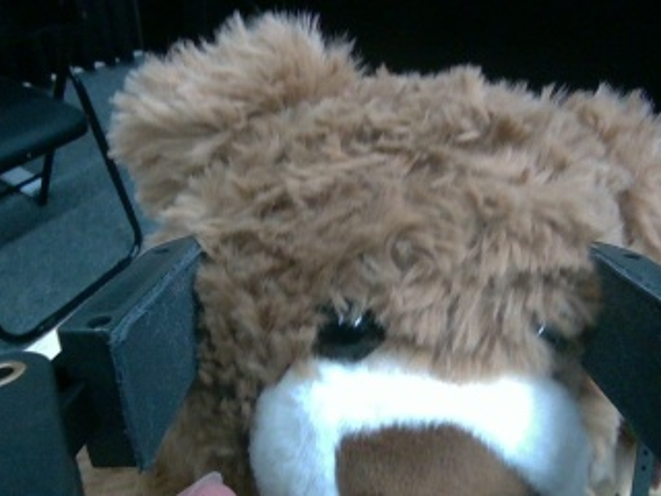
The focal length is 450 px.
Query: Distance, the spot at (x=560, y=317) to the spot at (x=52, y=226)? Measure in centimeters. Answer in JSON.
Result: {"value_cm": 154.1}
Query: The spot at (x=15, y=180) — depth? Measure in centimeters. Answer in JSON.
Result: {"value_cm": 141.2}
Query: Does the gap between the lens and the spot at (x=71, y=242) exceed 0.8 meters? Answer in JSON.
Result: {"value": true}
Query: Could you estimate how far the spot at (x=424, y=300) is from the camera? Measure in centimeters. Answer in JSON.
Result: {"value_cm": 8.8}
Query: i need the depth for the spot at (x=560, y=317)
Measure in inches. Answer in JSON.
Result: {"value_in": 3.5}
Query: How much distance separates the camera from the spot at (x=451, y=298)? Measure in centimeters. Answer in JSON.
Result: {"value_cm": 8.8}
